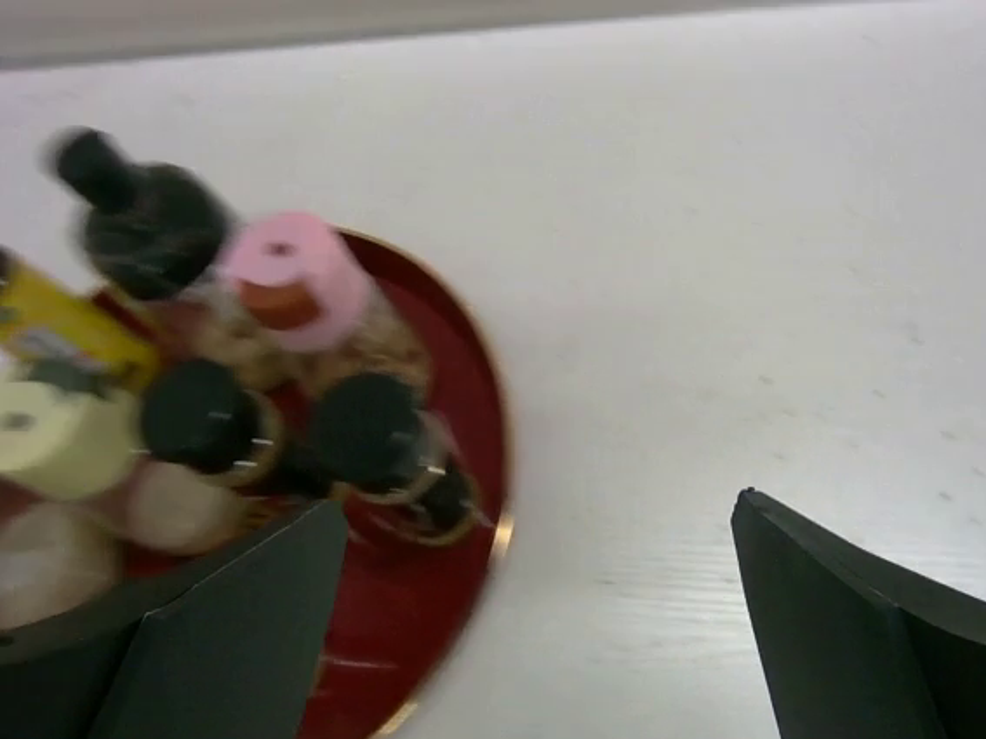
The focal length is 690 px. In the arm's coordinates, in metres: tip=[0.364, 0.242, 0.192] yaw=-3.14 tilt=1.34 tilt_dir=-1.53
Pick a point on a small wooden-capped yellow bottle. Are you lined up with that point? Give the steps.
Small wooden-capped yellow bottle: pixel (47, 322)
Where the gripper would land if lowered vertically: (611, 637)
Gap right in the image: about -0.240 m
Gap up in the image: about 0.129 m
Image right, in the arm's axes = (cos(yaw), sin(yaw)) = (cos(-3.14), sin(-3.14)) = (-1.000, -0.002)
Image up, in the arm's axes = (-sin(yaw), cos(yaw)) = (0.002, -1.000)
Move = gap right * image right + gap up * image up = -0.240 * (-1.000, -0.002) + 0.129 * (0.002, -1.000) = (0.240, -0.129) m
New position = tip + move = (0.364, 0.242) + (0.240, -0.129) = (0.604, 0.113) m
Length of the move = sqrt(0.240^2 + (-0.129)^2) = 0.272 m
Lined up (within 0.02 m)? 0.272 >= 0.02, so no
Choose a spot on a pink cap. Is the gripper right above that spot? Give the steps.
Pink cap: pixel (291, 270)
Where the gripper would land if lowered vertically: (611, 637)
Gap right in the image: about -0.106 m
Gap up in the image: about 0.119 m
Image right, in the arm's axes = (cos(yaw), sin(yaw)) = (cos(-3.14), sin(-3.14)) = (-1.000, -0.002)
Image up, in the arm's axes = (-sin(yaw), cos(yaw)) = (0.002, -1.000)
Move = gap right * image right + gap up * image up = -0.106 * (-1.000, -0.002) + 0.119 * (0.002, -1.000) = (0.106, -0.119) m
New position = tip + move = (0.364, 0.242) + (0.106, -0.119) = (0.470, 0.123) m
Length of the move = sqrt(0.106^2 + (-0.119)^2) = 0.159 m
Lined up (within 0.02 m)? 0.159 >= 0.02, so no
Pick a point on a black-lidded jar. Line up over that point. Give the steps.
Black-lidded jar: pixel (202, 421)
Where the gripper would land if lowered vertically: (611, 637)
Gap right in the image: about -0.131 m
Gap up in the image: about 0.059 m
Image right, in the arm's axes = (cos(yaw), sin(yaw)) = (cos(-3.14), sin(-3.14)) = (-1.000, -0.002)
Image up, in the arm's axes = (-sin(yaw), cos(yaw)) = (0.002, -1.000)
Move = gap right * image right + gap up * image up = -0.131 * (-1.000, -0.002) + 0.059 * (0.002, -1.000) = (0.131, -0.059) m
New position = tip + move = (0.364, 0.242) + (0.131, -0.059) = (0.495, 0.183) m
Length of the move = sqrt(0.131^2 + (-0.059)^2) = 0.144 m
Lined up before the move (within 0.02 m)? 0.144 >= 0.02, so no
